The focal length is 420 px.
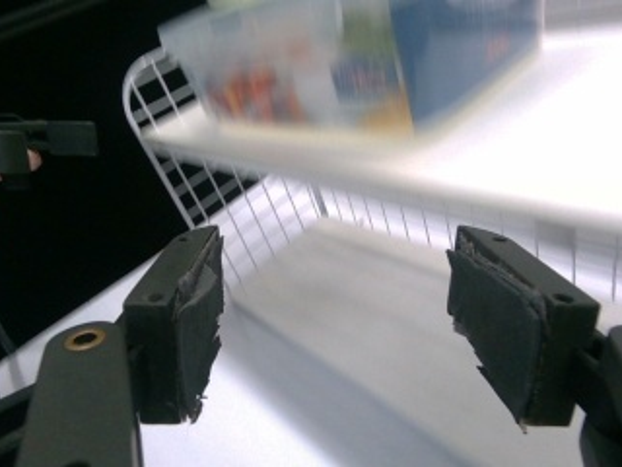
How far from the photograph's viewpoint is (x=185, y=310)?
72 mm

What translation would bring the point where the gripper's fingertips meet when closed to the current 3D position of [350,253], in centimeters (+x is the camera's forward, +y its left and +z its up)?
(32.7, -3.5, -1.5)

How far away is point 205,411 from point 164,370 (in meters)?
0.320

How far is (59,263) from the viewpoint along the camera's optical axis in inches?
39.89

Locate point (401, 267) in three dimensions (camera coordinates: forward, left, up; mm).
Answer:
(397, -84, -32)

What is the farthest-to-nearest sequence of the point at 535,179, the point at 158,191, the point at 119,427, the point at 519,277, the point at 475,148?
1. the point at 158,191
2. the point at 475,148
3. the point at 535,179
4. the point at 519,277
5. the point at 119,427

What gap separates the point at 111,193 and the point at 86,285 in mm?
248

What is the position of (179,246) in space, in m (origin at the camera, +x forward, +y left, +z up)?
(0.091, 0.029, -0.003)

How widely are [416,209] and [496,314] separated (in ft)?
0.250

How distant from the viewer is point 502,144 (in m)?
0.149

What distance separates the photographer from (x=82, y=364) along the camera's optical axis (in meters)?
0.059

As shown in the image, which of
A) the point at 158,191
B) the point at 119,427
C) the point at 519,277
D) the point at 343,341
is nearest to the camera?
the point at 119,427

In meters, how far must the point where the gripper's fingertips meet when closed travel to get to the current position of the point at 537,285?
0.051

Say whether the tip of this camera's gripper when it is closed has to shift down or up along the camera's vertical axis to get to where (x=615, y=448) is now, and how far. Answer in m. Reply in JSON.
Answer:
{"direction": "down", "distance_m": 0.025}

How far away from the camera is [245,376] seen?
1.225ft

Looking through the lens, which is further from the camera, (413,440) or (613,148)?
(413,440)

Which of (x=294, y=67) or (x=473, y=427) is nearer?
(x=294, y=67)

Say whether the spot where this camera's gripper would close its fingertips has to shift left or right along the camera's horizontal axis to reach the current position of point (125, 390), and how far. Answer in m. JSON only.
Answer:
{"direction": "left", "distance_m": 0.030}

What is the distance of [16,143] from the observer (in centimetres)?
24.7

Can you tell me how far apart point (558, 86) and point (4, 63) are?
43.58 inches

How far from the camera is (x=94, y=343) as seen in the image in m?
0.064

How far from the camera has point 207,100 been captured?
27.5cm

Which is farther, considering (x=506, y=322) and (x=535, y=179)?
(x=535, y=179)

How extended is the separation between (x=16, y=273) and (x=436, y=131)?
1.104 meters

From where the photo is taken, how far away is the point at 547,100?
0.547 ft

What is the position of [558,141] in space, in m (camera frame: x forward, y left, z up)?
(0.140, -0.081, 0.030)

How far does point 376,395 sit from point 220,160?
195mm
